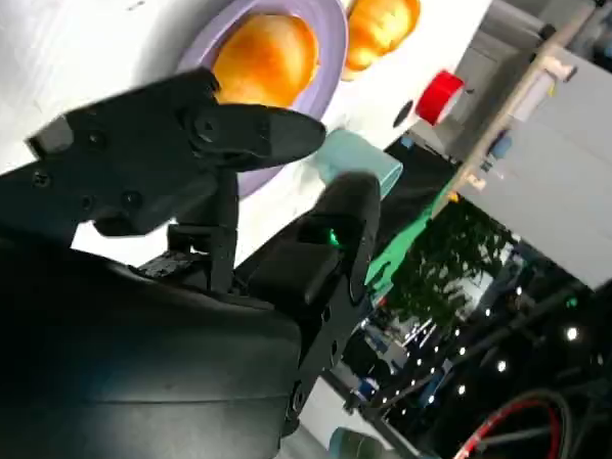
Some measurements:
the spot at [106, 38] depth value - 0.20 m
closer: the spot at [596, 258] or the spot at [593, 46] - the spot at [593, 46]
range to the spot at [597, 2] - 1.76 m
further back: the spot at [447, 374] or the spot at [560, 435] - the spot at [447, 374]
camera range to the spot at [412, 295] - 4.29 m
